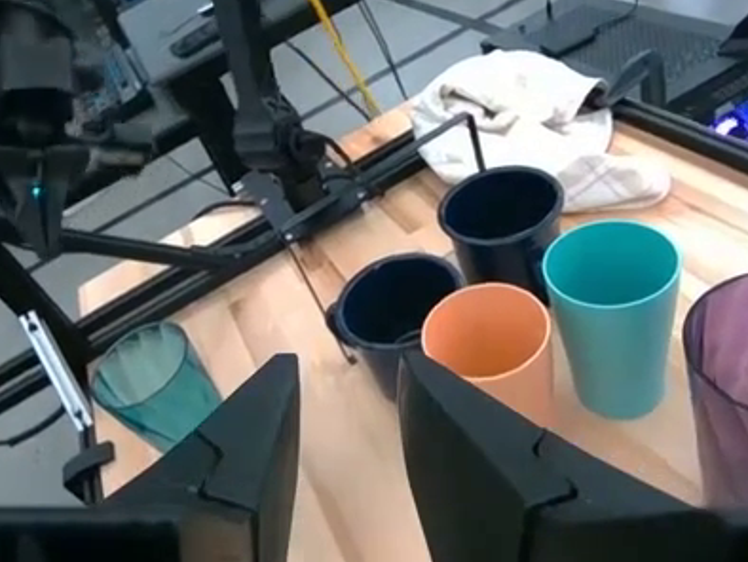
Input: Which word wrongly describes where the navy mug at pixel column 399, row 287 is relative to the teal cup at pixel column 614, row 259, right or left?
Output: Right
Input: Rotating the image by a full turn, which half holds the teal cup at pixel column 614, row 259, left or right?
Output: Right
